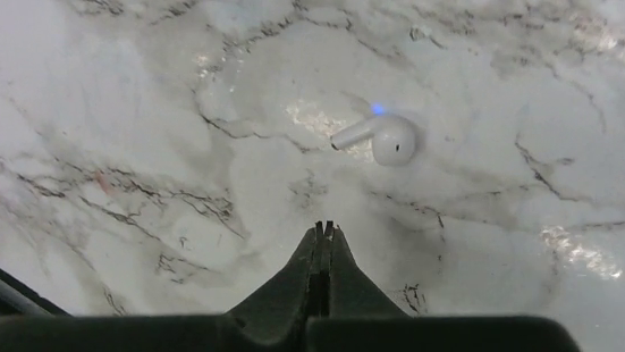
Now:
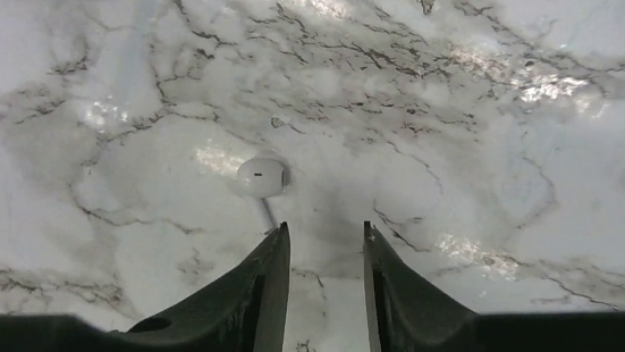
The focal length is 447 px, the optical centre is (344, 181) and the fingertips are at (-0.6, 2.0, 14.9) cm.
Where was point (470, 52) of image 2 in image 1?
out of view
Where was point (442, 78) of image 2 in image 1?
out of view
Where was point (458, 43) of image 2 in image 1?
out of view
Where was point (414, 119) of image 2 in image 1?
[583, 38]
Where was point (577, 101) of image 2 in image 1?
out of view
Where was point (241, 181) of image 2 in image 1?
[367, 99]
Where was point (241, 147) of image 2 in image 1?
[372, 60]
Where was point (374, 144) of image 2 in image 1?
[528, 66]
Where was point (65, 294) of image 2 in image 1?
[179, 203]
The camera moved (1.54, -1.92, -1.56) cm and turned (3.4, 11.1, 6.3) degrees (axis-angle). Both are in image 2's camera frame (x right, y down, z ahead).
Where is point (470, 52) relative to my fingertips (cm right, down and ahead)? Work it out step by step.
Match in image 1: out of view, so can't triangulate
Estimated depth ≈ 16.1 cm
Right of the camera = (x − centre x) × depth ÷ focal length = (470 − 344) × 16.1 ÷ 447 = 4.5 cm
Down from the camera = (y − centre y) × depth ÷ focal length = (52 − 181) × 16.1 ÷ 447 = -4.6 cm
Offset = (right, down, depth) − fingertips = (4.5, -4.6, 16.1) − (-0.6, 2.0, 14.9) = (5.1, -6.6, 1.2) cm
Between the fingers? no
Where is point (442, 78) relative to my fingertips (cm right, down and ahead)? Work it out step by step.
Match in image 1: out of view, so can't triangulate
Estimated depth ≈ 16.4 cm
Right of the camera = (x − centre x) × depth ÷ focal length = (442 − 344) × 16.4 ÷ 447 = 3.6 cm
Down from the camera = (y − centre y) × depth ÷ focal length = (78 − 181) × 16.4 ÷ 447 = -3.8 cm
Offset = (right, down, depth) − fingertips = (3.6, -3.8, 16.4) − (-0.6, 2.0, 14.9) = (4.2, -5.8, 1.5) cm
Between the fingers? no
